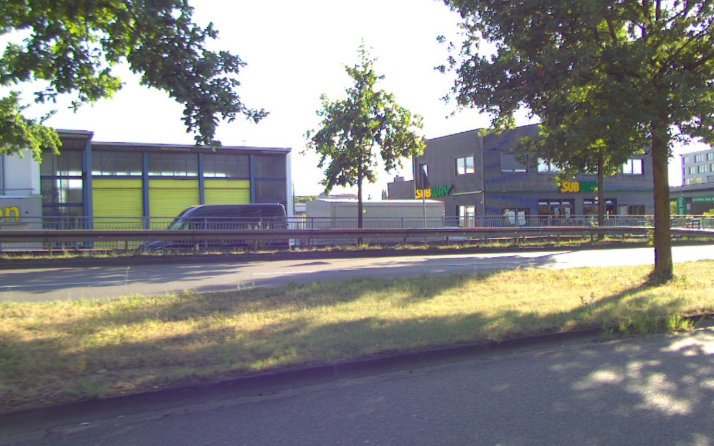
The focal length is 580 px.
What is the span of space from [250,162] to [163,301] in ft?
86.3

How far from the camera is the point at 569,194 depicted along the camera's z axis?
4196cm

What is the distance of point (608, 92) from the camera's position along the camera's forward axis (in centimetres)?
1034

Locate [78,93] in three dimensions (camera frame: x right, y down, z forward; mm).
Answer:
(-3730, -1668, 7391)

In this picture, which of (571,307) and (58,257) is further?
(58,257)

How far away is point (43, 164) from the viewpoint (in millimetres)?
28260

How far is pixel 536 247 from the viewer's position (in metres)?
23.6

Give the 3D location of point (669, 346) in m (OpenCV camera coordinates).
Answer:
(3.41, 1.30, 6.69)

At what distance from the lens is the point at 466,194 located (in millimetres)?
38614

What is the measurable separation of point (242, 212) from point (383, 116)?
649 centimetres

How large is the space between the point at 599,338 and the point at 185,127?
5247 mm

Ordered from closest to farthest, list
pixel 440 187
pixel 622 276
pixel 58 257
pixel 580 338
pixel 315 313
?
pixel 580 338 → pixel 315 313 → pixel 622 276 → pixel 58 257 → pixel 440 187

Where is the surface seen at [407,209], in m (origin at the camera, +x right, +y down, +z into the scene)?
(2.25, -0.60, 26.35)

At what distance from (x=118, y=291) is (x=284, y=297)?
125 inches

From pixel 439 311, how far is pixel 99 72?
5.47 metres

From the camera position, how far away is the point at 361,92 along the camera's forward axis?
20556mm

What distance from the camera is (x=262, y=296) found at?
29.4 feet

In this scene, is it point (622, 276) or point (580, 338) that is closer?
point (580, 338)

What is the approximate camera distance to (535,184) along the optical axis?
40269 millimetres

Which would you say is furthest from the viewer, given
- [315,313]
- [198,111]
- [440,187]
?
[440,187]

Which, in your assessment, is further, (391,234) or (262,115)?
(391,234)

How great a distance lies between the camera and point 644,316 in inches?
304

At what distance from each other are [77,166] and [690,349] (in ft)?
94.2
